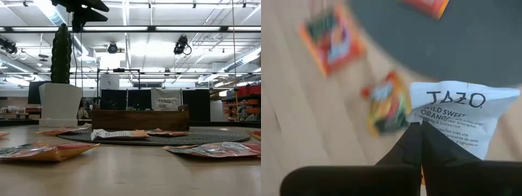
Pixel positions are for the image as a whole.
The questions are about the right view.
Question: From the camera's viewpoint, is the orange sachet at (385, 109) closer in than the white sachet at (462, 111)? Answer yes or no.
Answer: no

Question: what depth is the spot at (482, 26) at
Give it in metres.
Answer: 0.219 m

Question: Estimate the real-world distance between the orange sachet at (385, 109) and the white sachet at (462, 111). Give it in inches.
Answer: 4.9 in

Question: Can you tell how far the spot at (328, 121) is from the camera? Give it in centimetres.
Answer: 23.6 cm

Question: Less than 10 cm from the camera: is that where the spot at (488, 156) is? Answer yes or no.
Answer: no

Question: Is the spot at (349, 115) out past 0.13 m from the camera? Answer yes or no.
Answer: yes

